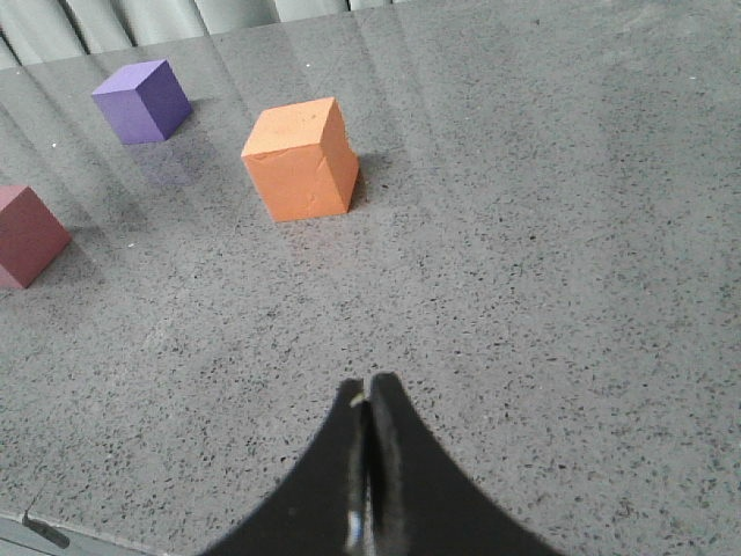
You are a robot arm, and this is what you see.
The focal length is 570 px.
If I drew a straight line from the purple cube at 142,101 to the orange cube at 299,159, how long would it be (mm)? approx. 261 millimetres
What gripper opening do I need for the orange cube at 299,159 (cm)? approx. 8.0 centimetres
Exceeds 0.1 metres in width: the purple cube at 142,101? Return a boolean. false
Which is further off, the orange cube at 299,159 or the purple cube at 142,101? the purple cube
